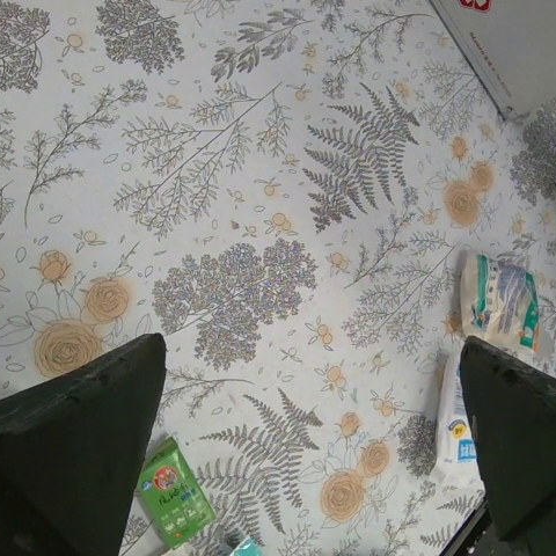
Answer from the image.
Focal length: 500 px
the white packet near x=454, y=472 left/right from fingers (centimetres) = right by 12.2
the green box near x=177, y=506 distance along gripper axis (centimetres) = 1.6
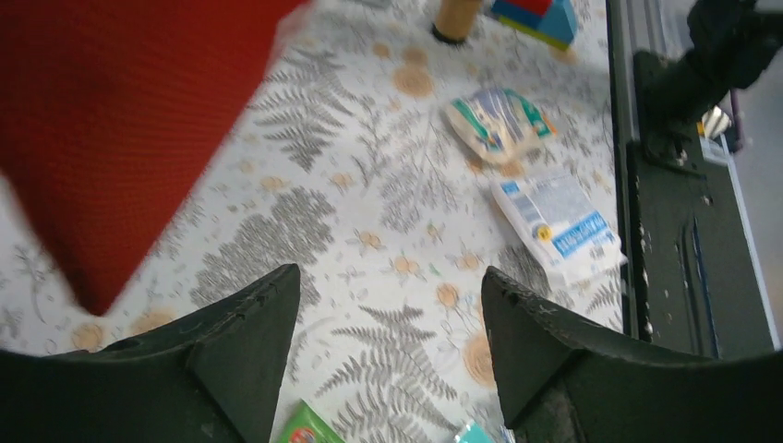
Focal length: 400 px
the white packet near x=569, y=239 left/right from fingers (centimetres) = right by 15.3
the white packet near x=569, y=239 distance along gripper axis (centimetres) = 12.8
